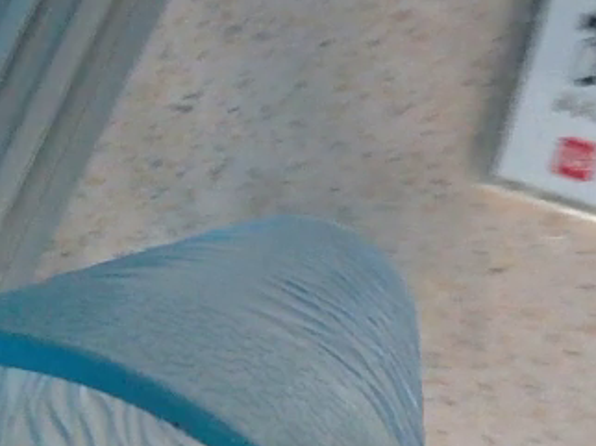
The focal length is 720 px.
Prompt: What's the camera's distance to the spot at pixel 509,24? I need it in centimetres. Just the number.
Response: 22.0

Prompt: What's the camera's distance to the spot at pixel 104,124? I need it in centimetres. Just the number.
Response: 24.2

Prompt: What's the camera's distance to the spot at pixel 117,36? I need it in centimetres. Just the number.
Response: 24.1

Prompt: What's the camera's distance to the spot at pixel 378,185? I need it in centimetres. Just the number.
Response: 22.9

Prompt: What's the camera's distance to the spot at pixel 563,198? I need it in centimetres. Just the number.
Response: 21.1

